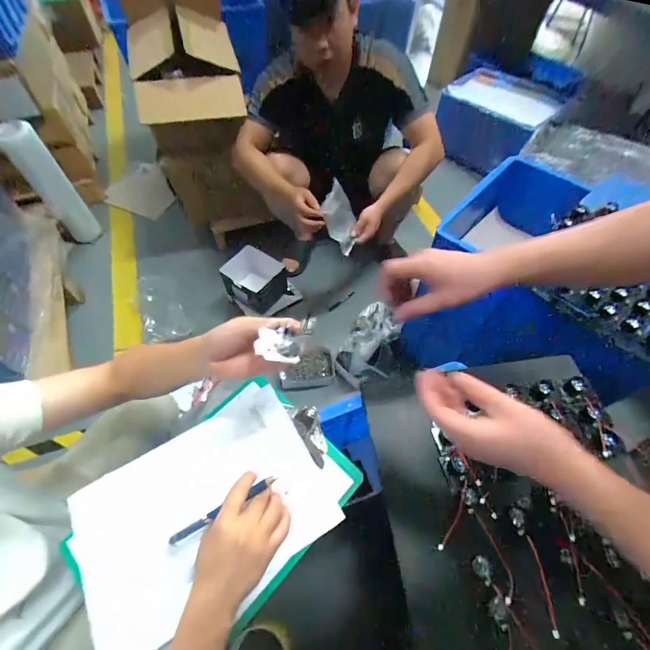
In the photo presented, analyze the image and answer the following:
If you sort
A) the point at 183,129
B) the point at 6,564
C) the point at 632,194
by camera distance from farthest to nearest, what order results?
1. the point at 632,194
2. the point at 183,129
3. the point at 6,564

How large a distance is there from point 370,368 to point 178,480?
2.266 feet

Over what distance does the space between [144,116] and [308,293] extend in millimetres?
773

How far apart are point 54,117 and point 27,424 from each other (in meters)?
1.48

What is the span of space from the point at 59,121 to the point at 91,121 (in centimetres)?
51.0

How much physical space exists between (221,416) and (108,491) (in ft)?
0.56

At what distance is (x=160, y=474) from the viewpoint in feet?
1.53

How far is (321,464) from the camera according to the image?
0.47 meters

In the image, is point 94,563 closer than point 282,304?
Yes

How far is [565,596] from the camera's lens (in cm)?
37.5

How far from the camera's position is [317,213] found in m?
0.91

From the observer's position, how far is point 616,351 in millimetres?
577

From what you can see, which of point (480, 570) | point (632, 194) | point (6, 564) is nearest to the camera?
point (480, 570)

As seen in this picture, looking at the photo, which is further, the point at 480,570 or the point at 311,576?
the point at 311,576

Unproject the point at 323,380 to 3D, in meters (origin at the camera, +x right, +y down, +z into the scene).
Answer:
(-0.005, 0.194, 1.153)

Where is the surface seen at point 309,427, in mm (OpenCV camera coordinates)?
(-22, 148, 478)

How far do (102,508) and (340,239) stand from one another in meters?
0.84

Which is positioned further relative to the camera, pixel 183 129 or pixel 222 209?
pixel 222 209

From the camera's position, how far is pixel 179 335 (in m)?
1.21

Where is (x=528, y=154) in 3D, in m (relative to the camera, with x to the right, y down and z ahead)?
(0.818, -0.680, 1.361)

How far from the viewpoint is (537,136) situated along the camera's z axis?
1.43 meters

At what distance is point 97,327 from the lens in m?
1.32

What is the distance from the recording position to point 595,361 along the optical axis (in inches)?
23.32
